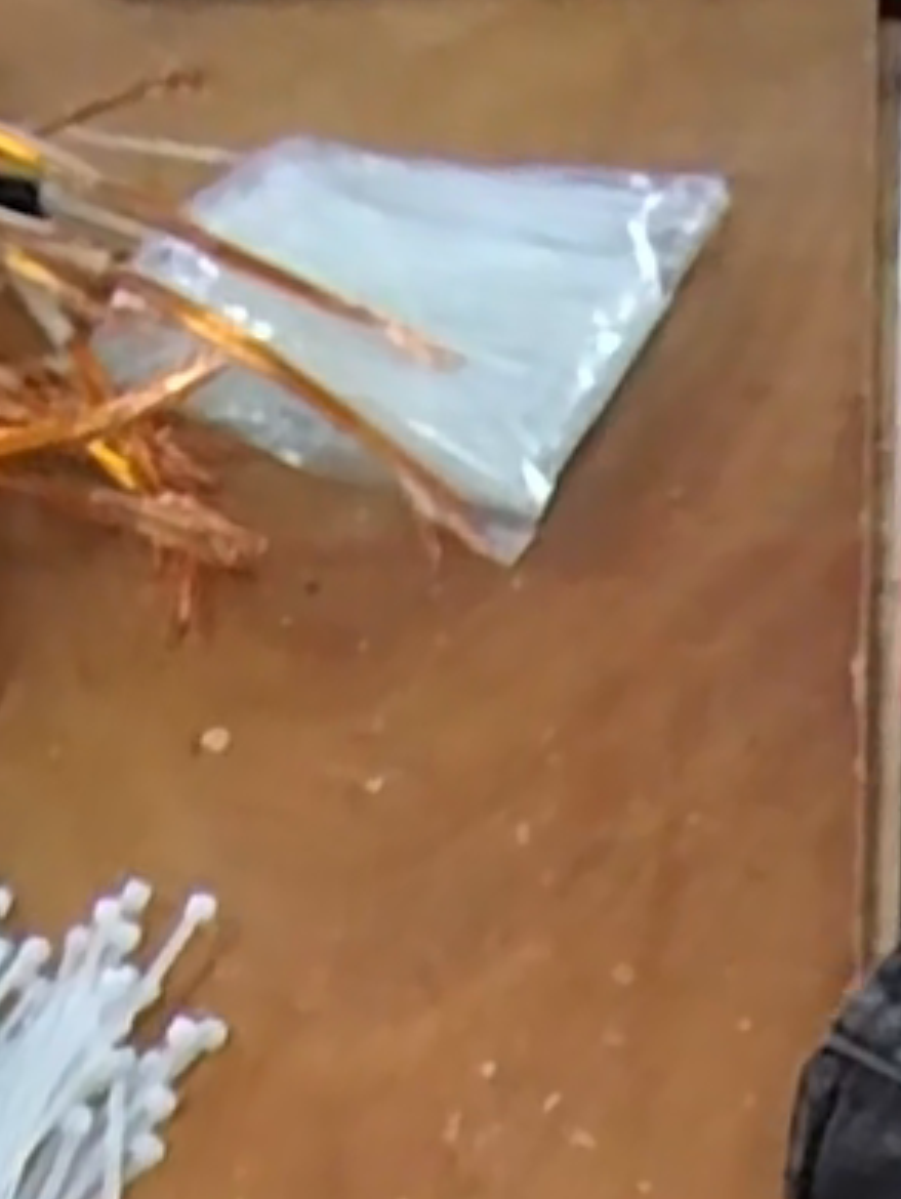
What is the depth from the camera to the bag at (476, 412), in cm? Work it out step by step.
Edge pixels: (139, 252), (700, 252)
Actual size across the line of sight ~ 21.5 cm
Size in pixels = 700 - 139 = 561 px
Focal length ~ 1860 px
Distance from the camera = focal length * actual size / size in pixels = 1860 * 21.5 / 561 = 71.3 cm
